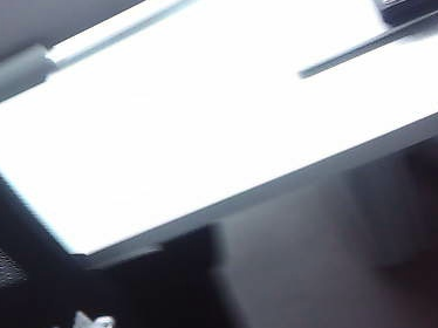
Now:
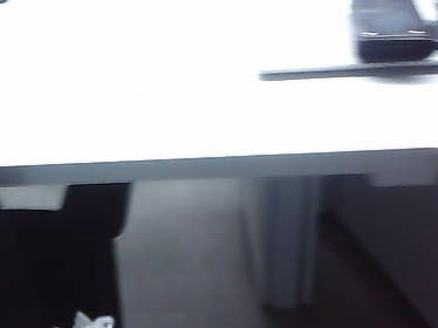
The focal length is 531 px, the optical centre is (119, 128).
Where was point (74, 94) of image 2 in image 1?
[136, 152]
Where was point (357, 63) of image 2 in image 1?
[387, 30]
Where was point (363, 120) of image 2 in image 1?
[410, 87]
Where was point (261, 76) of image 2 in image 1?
[299, 75]
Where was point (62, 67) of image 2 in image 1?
[116, 129]
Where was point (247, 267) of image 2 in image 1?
[359, 237]
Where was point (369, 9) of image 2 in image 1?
out of view
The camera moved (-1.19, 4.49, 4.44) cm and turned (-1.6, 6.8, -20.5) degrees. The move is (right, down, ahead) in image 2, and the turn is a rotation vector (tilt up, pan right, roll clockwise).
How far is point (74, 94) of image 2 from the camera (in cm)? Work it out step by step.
Match in image 1: (136, 152)
Lens distortion: small
Corrected for the turn = (136, 152) rotated by (1.6, -6.8, 20.5) degrees = (67, 131)
Parallax in y = 131 - 94 = 37 px
Pixels from centre = 131 - 128 = 3 px
Depth = (focal length * move down - pixels from centre * move ahead) / parallax = (531 * 4.49 - 3 * 4.44) / 37 = (2384.19 - 13.32) / 37 = 2370.87 / 37 = 64.1 cm
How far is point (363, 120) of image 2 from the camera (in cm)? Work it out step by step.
Match in image 1: (410, 87)
Lens distortion: small
Corrected for the turn = (410, 87) rotated by (1.6, -6.8, 20.5) degrees = (333, 163)
Parallax in y = 163 - 120 = 43 px
Pixels from centre = 163 - 128 = 35 px
Depth = (focal length * move down - pixels from centre * move ahead) / parallax = (531 * 4.49 - 35 * 4.44) / 43 = (2384.19 - 155.4) / 43 = 2228.79 / 43 = 51.8 cm
